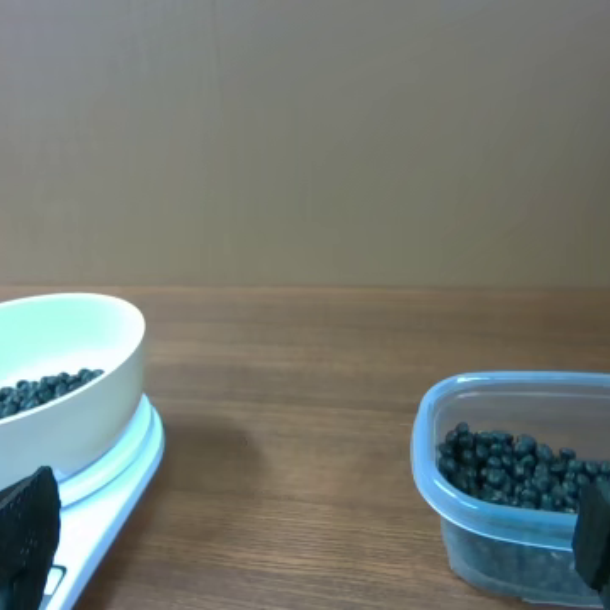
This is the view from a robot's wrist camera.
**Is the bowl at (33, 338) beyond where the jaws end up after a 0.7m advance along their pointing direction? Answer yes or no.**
no

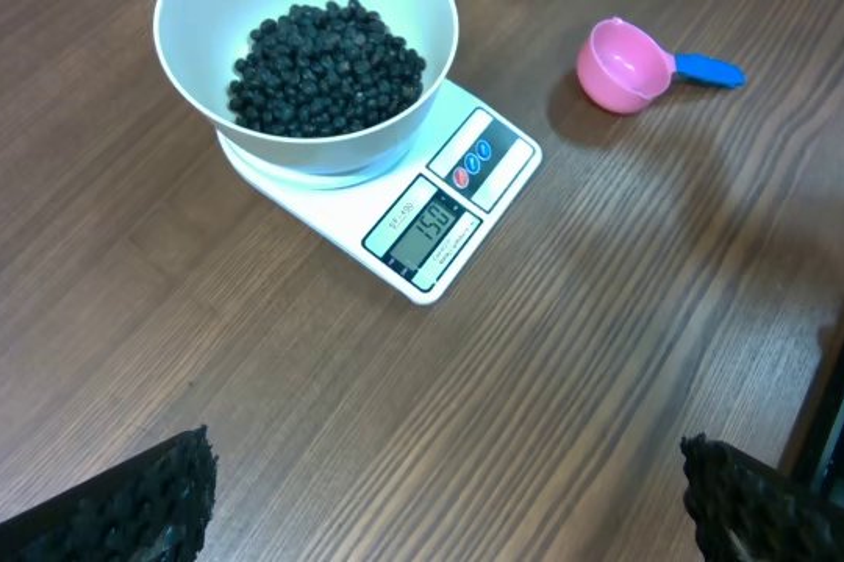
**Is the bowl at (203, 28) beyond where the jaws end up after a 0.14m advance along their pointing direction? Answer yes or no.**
yes

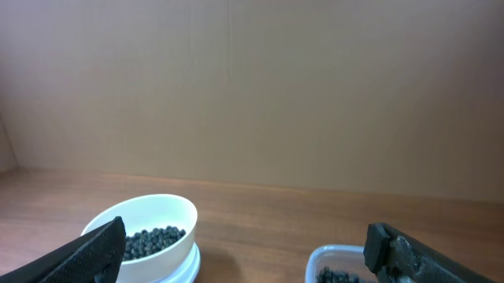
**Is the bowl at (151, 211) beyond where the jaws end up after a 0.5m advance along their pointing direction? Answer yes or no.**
no

